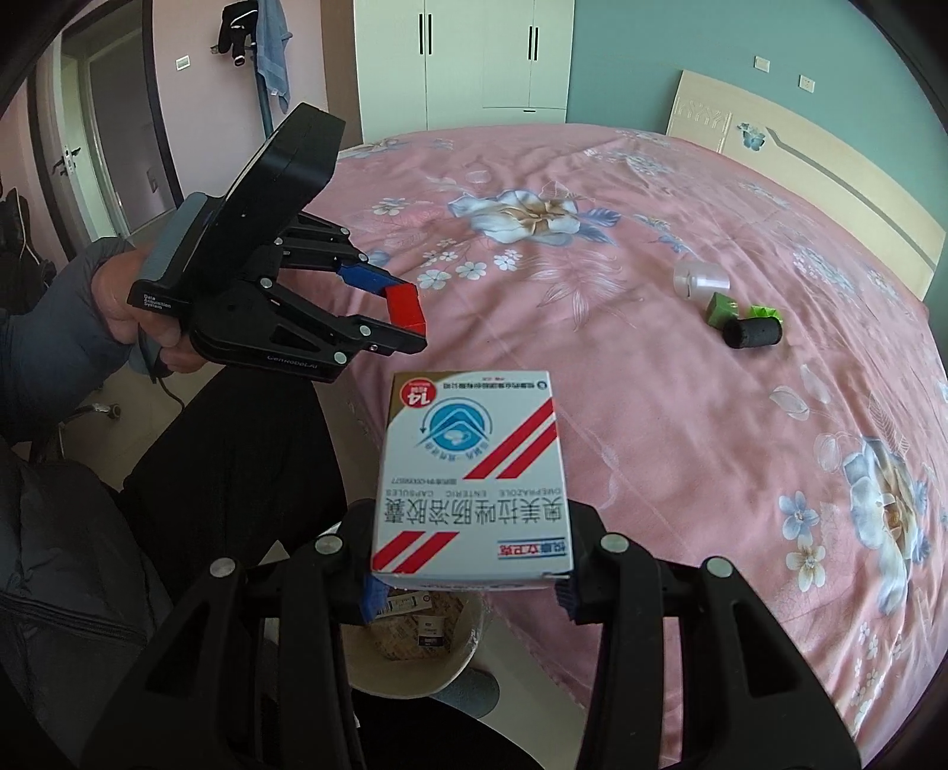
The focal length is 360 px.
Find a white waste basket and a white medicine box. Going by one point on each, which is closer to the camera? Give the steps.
White waste basket: at (409, 669), depth ≈ 41.8 cm
White medicine box: at (470, 467), depth ≈ 8.2 cm
Compare the depths: 8.2 < 41.8
Answer: white medicine box
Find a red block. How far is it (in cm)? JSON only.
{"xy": [406, 305], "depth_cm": 23.1}
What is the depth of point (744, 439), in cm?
22.6
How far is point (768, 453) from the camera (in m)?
0.214
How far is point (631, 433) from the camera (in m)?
0.229
